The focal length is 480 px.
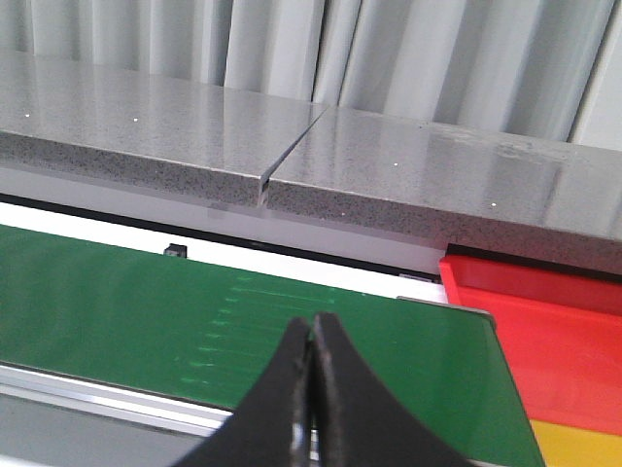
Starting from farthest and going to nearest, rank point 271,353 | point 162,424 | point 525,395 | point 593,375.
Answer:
point 593,375 → point 525,395 → point 271,353 → point 162,424

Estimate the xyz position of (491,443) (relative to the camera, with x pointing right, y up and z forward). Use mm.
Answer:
(99, -120, 262)

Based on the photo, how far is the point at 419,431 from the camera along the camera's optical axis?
0.068 m

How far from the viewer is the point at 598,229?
52.7 centimetres

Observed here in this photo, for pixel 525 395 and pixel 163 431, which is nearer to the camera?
pixel 163 431

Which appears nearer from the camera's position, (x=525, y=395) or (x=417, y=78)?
(x=525, y=395)

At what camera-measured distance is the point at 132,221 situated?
603 millimetres

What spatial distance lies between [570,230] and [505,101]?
656 millimetres

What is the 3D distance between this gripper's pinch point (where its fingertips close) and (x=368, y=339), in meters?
0.224

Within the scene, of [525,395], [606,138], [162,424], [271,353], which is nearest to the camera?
[162,424]

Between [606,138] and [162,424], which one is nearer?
[162,424]

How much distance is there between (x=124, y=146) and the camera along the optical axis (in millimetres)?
579

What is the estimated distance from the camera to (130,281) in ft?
1.164

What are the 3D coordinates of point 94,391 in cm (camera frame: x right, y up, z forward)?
(-11.6, -9.2, 26.2)

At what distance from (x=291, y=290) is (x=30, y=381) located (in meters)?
0.180

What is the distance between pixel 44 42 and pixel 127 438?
1184mm

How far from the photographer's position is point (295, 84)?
1.132 meters

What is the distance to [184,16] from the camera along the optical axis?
1140 mm

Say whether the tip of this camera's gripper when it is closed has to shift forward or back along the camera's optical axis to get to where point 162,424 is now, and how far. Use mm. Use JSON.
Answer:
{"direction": "forward", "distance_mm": 147}

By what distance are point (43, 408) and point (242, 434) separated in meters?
0.259

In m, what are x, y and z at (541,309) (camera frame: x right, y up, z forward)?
(0.259, -0.097, 0.536)

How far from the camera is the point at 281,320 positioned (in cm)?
33.6

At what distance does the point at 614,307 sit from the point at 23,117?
30.03 inches

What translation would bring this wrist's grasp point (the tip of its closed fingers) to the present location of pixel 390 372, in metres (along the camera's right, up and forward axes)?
(0.049, -0.062, 0.186)

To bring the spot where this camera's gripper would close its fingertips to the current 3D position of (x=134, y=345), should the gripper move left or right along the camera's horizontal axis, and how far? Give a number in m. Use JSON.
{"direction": "left", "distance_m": 0.108}

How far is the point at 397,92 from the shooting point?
3.795 feet

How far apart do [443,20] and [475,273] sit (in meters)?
0.727
